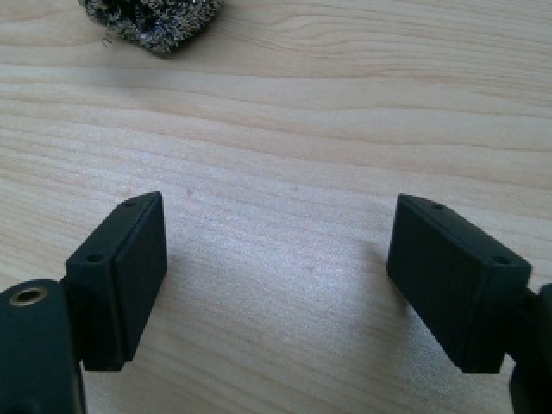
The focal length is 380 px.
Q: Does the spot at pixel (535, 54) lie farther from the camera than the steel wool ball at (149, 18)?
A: yes
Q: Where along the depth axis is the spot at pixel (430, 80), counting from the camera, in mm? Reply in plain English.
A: Seen from the camera, the spot at pixel (430, 80) lies at a depth of 149 mm.
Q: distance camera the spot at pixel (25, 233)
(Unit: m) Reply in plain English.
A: The distance from the camera to the spot at pixel (25, 233) is 0.107 m.
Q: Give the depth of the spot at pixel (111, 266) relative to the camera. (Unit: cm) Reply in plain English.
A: The distance from the camera to the spot at pixel (111, 266) is 6.2 cm.
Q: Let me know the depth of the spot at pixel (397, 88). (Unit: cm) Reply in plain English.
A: In this image, the depth of the spot at pixel (397, 88) is roughly 14.5 cm.
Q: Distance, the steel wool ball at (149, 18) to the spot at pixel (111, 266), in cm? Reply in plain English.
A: The estimated distance from the spot at pixel (111, 266) to the steel wool ball at (149, 18) is 10.5 cm.
